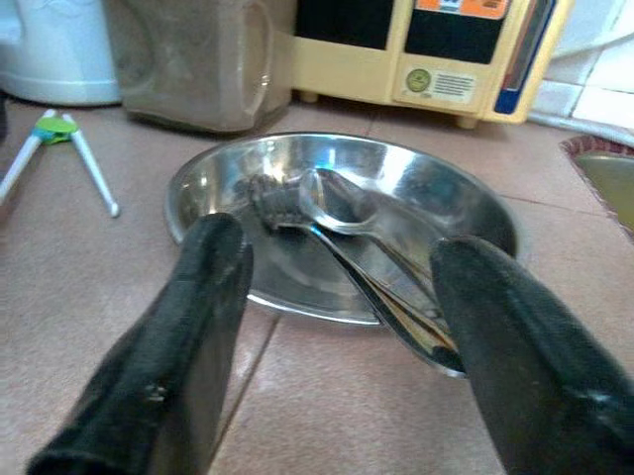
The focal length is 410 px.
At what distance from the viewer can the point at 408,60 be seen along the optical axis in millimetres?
329

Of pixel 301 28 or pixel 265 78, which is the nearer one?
pixel 265 78

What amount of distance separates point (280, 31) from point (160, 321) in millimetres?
283

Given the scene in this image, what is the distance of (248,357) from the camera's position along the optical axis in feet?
0.474

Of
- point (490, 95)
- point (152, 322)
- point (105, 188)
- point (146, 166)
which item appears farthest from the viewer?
point (490, 95)

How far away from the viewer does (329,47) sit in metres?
0.337

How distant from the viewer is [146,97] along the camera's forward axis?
11.32 inches

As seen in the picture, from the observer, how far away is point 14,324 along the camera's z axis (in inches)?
5.74

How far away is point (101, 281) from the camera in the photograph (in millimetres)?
168

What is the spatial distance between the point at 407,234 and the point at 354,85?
0.187 m

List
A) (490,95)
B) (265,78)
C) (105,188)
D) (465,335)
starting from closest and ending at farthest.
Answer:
1. (465,335)
2. (105,188)
3. (265,78)
4. (490,95)

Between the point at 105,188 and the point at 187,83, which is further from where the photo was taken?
the point at 187,83

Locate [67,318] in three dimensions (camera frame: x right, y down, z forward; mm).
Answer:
(-96, 31, 151)

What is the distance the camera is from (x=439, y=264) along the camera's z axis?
0.324ft

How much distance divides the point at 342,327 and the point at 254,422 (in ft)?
0.169

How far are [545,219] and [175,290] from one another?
10.16 inches

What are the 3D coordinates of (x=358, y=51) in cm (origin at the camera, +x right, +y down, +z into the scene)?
(3.2, -15.5, 33.3)

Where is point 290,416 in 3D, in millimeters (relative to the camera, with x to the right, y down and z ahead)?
(-9, 58, 128)

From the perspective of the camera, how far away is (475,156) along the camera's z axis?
1.089ft

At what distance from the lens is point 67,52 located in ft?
0.962

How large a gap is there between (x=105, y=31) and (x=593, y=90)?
506 mm

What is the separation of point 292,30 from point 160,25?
0.348 feet

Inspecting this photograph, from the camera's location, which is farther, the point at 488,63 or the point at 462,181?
the point at 488,63
